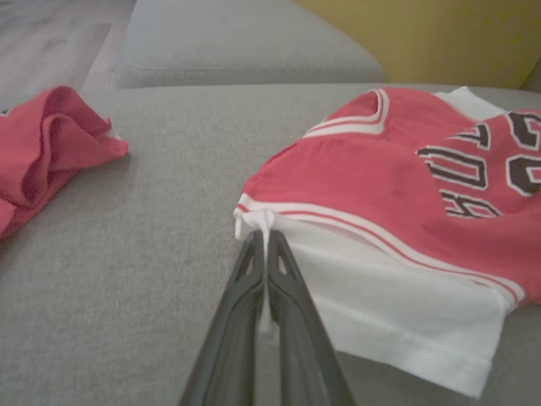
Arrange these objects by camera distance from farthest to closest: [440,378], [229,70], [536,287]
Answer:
[229,70]
[536,287]
[440,378]

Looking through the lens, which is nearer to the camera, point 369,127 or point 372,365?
point 372,365

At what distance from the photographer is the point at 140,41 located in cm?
52.8

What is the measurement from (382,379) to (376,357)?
12 millimetres

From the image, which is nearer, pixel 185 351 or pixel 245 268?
pixel 245 268

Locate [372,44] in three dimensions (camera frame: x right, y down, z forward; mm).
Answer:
(252, -394, 696)

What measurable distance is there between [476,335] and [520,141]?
6.98 inches

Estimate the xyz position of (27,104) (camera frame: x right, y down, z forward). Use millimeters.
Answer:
(-147, -60, 161)

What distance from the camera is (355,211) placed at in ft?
0.54

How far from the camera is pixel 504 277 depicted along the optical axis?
5.88 inches

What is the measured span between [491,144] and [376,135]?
0.284ft

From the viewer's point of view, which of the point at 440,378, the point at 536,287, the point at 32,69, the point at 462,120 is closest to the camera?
the point at 440,378

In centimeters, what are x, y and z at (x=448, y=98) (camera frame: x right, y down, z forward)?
(22.7, -13.3, 35.5)

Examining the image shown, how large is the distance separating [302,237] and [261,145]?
117 mm

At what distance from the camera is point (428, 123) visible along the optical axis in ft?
0.89

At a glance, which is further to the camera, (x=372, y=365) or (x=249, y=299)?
(x=372, y=365)

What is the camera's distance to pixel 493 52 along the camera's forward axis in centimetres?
55.2

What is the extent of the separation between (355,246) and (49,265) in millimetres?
165

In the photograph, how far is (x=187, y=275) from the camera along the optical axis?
145 millimetres

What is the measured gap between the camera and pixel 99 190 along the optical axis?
7.12 inches

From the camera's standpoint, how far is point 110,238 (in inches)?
6.14

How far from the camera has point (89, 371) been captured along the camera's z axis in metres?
0.11

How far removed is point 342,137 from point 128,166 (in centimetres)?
15.7
